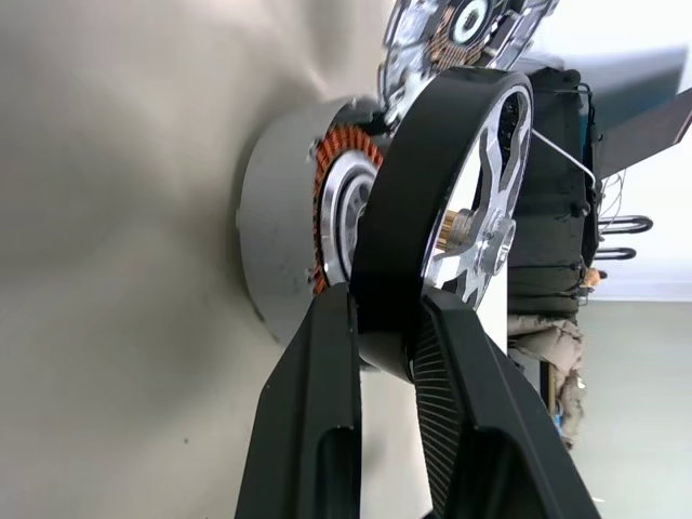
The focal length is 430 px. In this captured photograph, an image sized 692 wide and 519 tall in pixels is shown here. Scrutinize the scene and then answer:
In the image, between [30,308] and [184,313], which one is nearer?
[30,308]

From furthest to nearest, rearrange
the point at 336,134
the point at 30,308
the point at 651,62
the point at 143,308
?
the point at 651,62 > the point at 336,134 > the point at 143,308 > the point at 30,308

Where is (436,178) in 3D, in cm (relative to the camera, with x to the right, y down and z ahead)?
(1.8, -1.7, 8.3)

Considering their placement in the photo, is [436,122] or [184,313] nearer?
[436,122]

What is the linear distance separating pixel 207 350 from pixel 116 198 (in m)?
0.047

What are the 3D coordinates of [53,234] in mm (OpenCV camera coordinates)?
(-56, -6, 80)

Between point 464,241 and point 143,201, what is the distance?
10.3 cm

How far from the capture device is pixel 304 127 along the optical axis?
0.121 meters

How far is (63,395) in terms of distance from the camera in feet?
0.269

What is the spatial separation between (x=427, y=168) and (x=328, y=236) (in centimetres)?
5.1

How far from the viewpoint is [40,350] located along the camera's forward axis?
3.09 inches

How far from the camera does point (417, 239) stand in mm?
83

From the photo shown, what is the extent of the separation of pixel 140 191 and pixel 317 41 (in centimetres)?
10.4

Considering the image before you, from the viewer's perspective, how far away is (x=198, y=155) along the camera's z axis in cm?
11.2

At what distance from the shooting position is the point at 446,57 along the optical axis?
0.534ft

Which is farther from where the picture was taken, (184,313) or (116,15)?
(184,313)

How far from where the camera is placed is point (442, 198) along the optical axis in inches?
3.25

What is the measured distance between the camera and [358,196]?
0.480 feet

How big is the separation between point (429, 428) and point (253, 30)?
0.124 m

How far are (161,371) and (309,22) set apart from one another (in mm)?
134

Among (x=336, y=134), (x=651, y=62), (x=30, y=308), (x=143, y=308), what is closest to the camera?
(x=30, y=308)

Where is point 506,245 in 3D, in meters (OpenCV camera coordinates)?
(0.060, -0.007, 0.159)

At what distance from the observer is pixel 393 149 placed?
0.296ft
